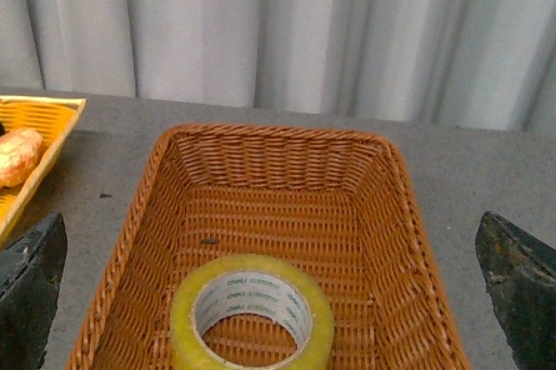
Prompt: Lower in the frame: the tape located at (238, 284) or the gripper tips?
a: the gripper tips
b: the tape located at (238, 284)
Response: b

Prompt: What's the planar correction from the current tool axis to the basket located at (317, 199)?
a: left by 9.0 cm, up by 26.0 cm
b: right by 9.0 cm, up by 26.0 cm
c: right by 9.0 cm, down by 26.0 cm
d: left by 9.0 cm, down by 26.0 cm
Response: c

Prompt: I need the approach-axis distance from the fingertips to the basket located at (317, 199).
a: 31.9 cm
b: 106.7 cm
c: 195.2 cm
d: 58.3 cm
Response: a

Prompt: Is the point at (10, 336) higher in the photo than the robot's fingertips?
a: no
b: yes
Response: a

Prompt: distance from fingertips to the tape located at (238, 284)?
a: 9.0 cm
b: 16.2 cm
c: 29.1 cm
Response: c

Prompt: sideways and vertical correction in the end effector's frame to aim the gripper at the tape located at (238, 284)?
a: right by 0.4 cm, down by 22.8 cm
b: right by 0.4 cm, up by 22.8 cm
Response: a

